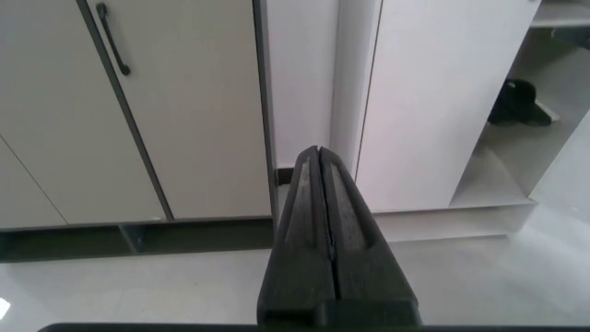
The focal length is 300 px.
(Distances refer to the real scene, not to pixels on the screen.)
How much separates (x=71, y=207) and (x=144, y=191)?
178 millimetres

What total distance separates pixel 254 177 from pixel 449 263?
0.553 m

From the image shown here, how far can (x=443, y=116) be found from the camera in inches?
22.89

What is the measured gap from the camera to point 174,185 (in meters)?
0.650

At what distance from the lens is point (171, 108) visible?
54.1cm

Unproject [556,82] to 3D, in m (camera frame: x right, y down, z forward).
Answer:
(0.588, -0.198, 0.674)

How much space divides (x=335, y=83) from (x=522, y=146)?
0.506 m

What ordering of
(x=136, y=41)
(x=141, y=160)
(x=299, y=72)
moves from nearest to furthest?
1. (x=136, y=41)
2. (x=141, y=160)
3. (x=299, y=72)

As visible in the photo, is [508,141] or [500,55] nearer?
[500,55]

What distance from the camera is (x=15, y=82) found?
19.54 inches

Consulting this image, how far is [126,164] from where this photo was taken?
60.9cm

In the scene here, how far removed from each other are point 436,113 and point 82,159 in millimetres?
696

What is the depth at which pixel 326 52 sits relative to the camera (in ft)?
2.448

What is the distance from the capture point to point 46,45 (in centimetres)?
46.5

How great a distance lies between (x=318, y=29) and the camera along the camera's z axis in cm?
71.3

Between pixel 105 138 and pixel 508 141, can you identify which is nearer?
pixel 105 138

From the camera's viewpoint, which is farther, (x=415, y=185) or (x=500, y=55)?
(x=415, y=185)

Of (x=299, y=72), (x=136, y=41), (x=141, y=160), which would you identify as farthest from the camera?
(x=299, y=72)

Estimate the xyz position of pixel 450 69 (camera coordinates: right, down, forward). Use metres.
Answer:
(0.273, -0.177, 0.527)

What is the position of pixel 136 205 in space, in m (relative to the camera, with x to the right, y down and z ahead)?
(-0.352, 0.077, 0.676)

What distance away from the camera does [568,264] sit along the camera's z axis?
30.66 inches

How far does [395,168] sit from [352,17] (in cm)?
31.6

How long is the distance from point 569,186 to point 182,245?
0.938 meters
